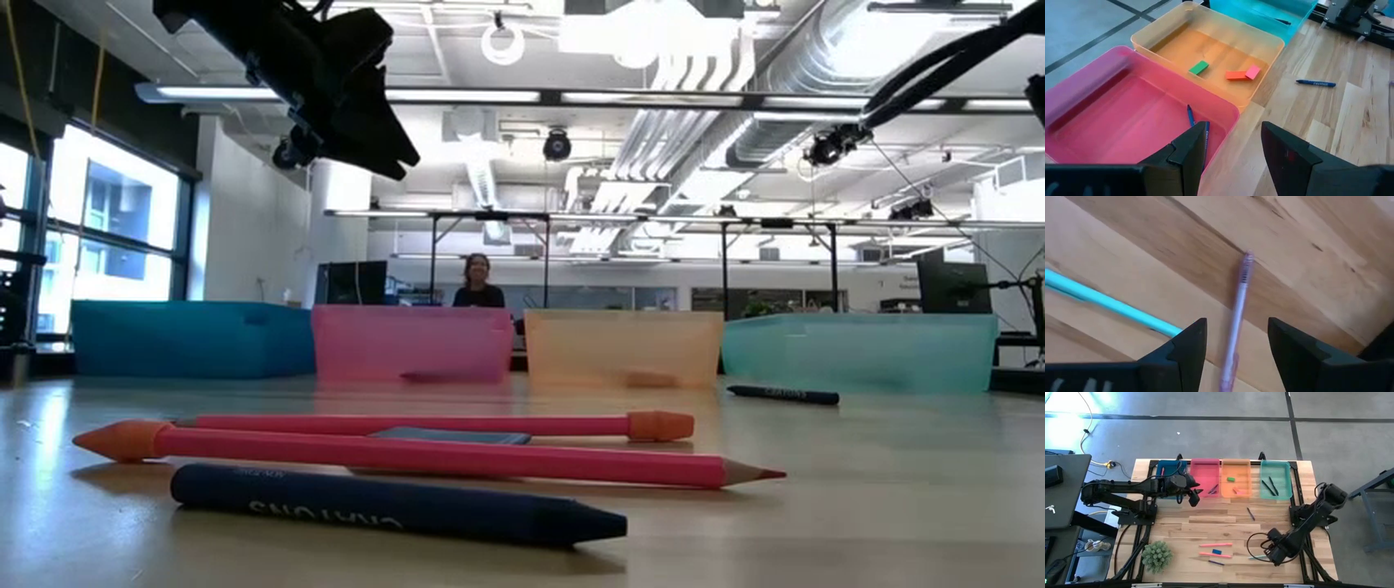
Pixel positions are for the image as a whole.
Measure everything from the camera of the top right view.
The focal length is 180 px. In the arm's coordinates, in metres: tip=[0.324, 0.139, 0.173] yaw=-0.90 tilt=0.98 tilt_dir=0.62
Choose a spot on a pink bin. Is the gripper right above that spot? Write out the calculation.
Pink bin: pixel (1110, 104)
Going straight down, the gripper lands at: (1218, 186)
Error right in the image ≈ -0.198 m
Error up in the image ≈ 0.132 m
Image right, in the arm's axes = (cos(yaw), sin(yaw)) = (cos(-0.90), sin(-0.90)) = (0.622, -0.783)
Image up, in the arm's axes = (-sin(yaw), cos(yaw)) = (0.783, 0.622)
Move = error right × image right + error up × image up = -0.198 × (0.622, -0.783) + 0.132 × (0.783, 0.622) = (-0.020, 0.237) m
Goal = tip + move = (0.324, 0.139) + (-0.020, 0.237) = (0.304, 0.376) m
Distance to move = √((-0.020)² + 0.237²) = 0.238 m
Lined up (within 0.02 m)? 0.238 ≥ 0.02, so no
